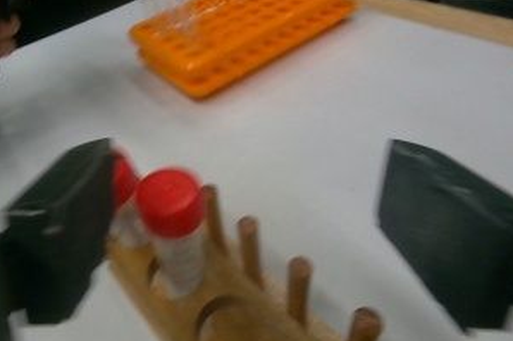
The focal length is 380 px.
Looking at the picture, what's the actual width of the red cap at (x=167, y=190)? [m] Round it. Digits only.
Answer:
0.02
What depth would a depth sensor at the camera report for the orange rack at (x=264, y=12)? [m] Round it. Digits only.
Answer:
0.38
Guess how far the red cap at (x=167, y=190) is from the lens. [m] Round it. Digits only.
Answer:
0.11
